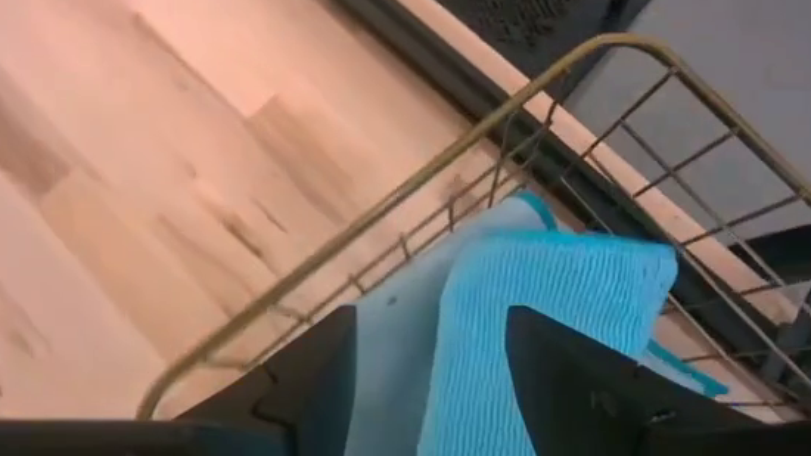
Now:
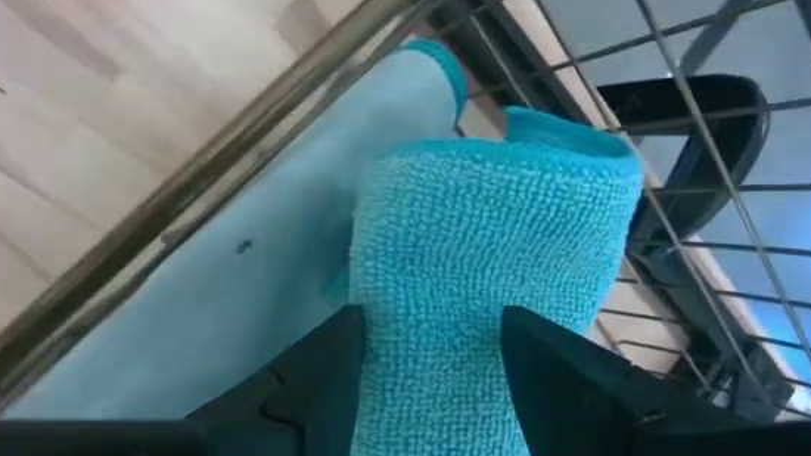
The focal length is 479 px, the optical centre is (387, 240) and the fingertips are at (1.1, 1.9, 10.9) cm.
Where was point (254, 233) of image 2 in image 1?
[396, 293]
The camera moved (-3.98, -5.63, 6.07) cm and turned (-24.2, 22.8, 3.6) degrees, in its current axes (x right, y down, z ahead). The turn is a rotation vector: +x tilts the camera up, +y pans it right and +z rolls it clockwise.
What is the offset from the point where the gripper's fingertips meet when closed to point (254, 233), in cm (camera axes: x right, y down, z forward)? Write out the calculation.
Match in image 1: (396, 293)
Lens distortion: small
Without the rotation = (396, 293) rotated by (24.2, -22.8, -3.6) degrees = (186, 85)
Shift in y = 85 - 233 = -148 px
Pixels from centre = 85 - 240 = -155 px
Depth = (focal length * move down - pixels from centre * move ahead) / shift = (479 * (-5.63) - (-155) * 6.07) / (-148) = (-2696.77 - (-940.85)) / (-148) = -1755.92 / (-148) = 11.9 cm
Right of the camera = (x - centre x) * depth / focal length = (254 - 387) * 11.9 / 479 = -3.3 cm
Down from the camera = (y - centre y) * depth / focal length = (233 - 240) * 11.9 / 479 = -0.2 cm
Offset = (right, down, depth) - fingertips = (-3.3, -0.2, 11.9) - (1.1, 1.9, 10.9) = (-4.4, -2.1, 1.0) cm
Would closing now pinch that exact spot? no
